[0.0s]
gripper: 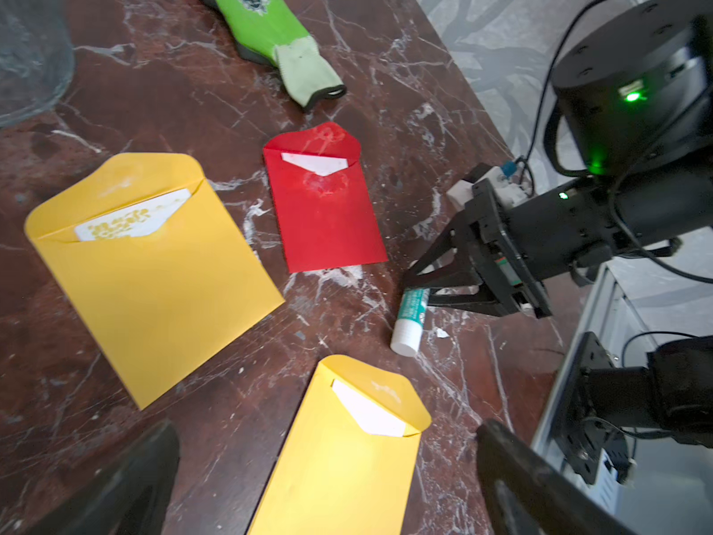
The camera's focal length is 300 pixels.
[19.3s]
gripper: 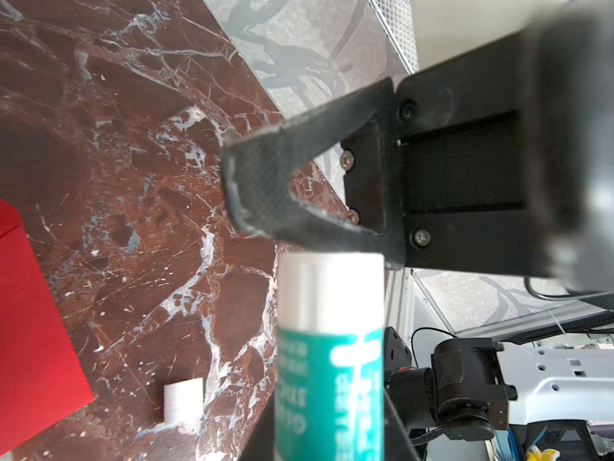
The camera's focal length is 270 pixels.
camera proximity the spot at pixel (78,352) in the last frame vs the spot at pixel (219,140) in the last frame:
the spot at pixel (78,352) in the last frame
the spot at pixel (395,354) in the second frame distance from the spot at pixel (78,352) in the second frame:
0.378 meters
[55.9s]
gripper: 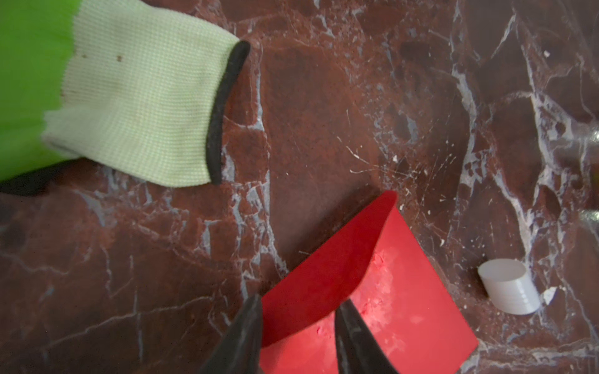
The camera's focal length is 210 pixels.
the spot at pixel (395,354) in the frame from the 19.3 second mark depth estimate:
0.412 meters
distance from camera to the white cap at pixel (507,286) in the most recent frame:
0.128 meters
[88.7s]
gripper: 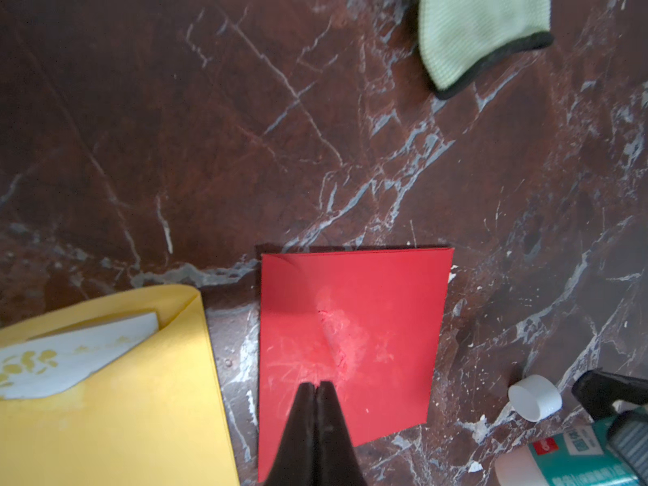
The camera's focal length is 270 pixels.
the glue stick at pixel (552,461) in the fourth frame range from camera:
0.132 meters
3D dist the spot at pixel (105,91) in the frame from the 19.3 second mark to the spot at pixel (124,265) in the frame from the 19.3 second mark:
0.155 meters
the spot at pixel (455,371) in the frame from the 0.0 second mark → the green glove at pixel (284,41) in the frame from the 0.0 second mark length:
0.369 meters
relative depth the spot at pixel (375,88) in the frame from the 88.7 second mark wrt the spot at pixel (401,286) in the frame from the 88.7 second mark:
-0.026 meters
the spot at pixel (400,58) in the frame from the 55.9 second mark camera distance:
0.150 meters
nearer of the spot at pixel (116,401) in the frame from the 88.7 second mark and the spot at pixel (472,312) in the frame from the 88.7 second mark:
the spot at pixel (116,401) in the frame from the 88.7 second mark
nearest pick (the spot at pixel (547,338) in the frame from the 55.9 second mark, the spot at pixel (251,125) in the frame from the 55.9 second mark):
the spot at pixel (251,125) in the frame from the 55.9 second mark
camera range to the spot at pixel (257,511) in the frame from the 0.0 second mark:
0.177 meters
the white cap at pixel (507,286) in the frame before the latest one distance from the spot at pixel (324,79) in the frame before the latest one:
0.164 meters
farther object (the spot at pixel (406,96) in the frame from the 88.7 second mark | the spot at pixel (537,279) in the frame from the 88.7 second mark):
the spot at pixel (537,279) in the frame from the 88.7 second mark
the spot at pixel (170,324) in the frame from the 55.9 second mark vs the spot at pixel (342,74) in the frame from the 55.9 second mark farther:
the spot at pixel (342,74) in the frame from the 55.9 second mark
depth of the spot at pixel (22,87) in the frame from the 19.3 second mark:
0.219 meters
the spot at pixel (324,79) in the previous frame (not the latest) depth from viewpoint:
0.133 meters
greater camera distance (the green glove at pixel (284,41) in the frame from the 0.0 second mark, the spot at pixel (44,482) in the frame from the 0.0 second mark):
the green glove at pixel (284,41) in the frame from the 0.0 second mark
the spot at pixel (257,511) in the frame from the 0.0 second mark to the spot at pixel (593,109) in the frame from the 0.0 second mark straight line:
0.279 meters
